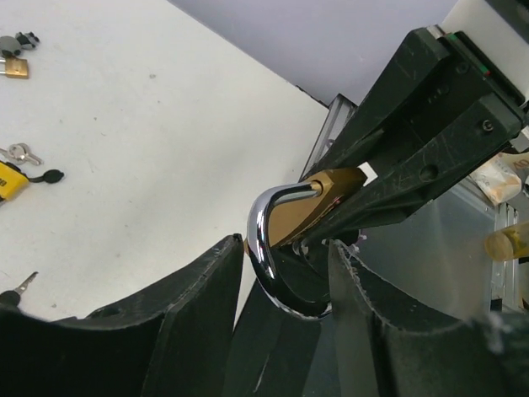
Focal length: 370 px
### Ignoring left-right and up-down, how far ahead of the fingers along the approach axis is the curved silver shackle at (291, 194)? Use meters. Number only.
0.030

